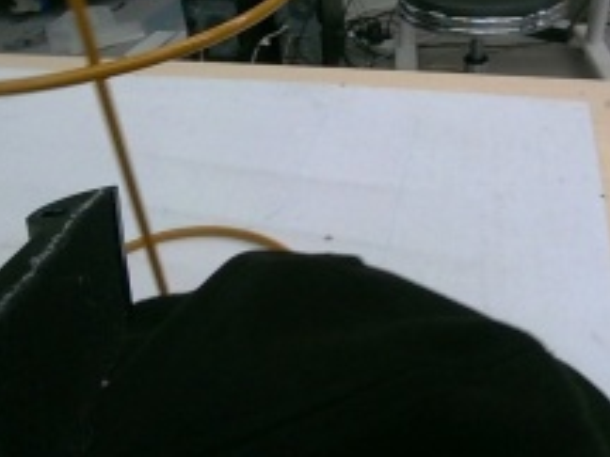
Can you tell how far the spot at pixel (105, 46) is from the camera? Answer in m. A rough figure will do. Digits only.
2.37
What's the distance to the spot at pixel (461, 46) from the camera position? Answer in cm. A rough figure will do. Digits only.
212
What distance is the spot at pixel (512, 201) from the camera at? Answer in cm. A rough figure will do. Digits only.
38
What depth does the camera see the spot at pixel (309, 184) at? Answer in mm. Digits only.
411
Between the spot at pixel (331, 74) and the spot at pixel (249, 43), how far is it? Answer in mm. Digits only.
1219
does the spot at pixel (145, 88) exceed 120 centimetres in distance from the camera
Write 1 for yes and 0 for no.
0
